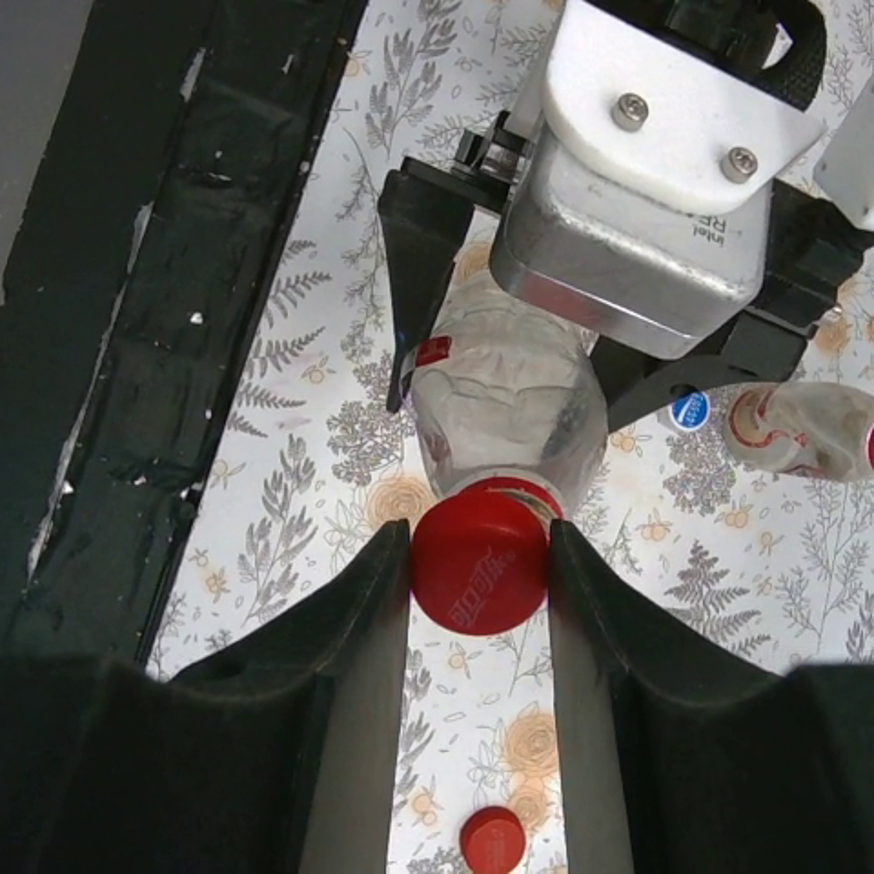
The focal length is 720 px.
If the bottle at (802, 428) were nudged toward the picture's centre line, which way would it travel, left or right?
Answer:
Left.
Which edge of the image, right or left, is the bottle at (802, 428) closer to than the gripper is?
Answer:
Right.
